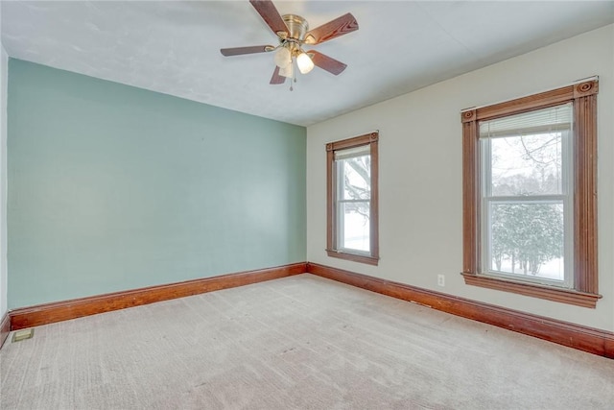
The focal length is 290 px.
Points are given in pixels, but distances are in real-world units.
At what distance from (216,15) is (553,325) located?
3674 mm

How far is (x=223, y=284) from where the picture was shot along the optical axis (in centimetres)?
401

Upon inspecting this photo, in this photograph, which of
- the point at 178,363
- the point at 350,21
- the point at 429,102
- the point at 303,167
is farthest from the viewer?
the point at 303,167

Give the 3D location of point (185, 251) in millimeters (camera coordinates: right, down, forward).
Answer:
(-1587, 602, 3740)

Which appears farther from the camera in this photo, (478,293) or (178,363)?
(478,293)

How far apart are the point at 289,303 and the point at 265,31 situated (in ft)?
9.28

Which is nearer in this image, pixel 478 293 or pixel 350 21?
pixel 350 21

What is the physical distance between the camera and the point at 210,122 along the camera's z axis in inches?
156

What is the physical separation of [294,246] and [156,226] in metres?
2.18

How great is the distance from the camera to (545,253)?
256cm

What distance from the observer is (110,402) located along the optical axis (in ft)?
5.65

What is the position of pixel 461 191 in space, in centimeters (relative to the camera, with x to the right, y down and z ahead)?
(165, -14, 305)

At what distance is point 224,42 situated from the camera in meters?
2.43

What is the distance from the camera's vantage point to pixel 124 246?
3.29 m

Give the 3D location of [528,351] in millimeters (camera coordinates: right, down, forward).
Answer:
(1772, 1176, 2291)

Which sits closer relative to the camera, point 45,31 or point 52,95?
point 45,31

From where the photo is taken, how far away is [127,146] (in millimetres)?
3324

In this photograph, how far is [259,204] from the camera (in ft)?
14.7

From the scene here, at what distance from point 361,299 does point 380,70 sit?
8.71ft

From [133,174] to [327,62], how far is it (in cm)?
256

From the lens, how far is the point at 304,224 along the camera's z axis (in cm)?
507

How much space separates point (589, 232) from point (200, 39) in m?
3.51

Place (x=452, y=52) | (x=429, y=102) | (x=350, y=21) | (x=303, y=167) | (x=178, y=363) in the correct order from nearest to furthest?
(x=350, y=21)
(x=178, y=363)
(x=452, y=52)
(x=429, y=102)
(x=303, y=167)
